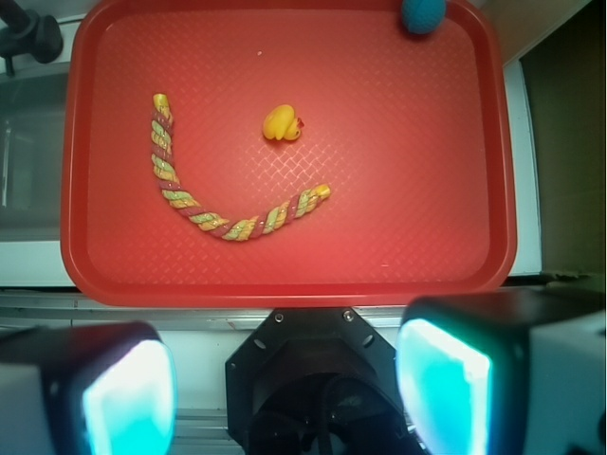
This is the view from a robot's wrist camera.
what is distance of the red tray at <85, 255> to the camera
about 11.1 in

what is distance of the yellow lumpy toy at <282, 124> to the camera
about 10.8 in

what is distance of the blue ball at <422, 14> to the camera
about 10.6 in

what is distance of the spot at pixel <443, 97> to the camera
about 11.8 in

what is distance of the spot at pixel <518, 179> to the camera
about 11.8 in

